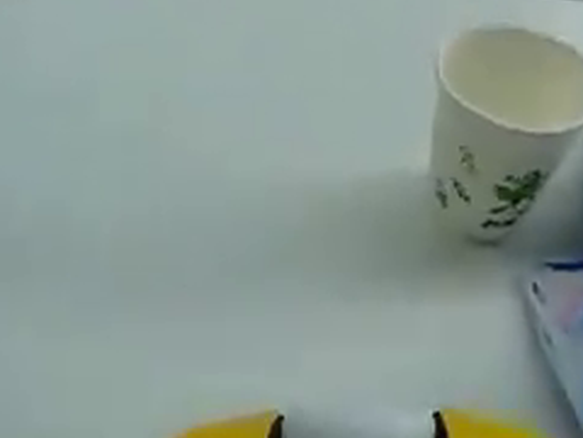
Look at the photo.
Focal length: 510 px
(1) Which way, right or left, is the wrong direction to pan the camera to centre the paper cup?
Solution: left
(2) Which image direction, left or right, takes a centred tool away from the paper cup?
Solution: left
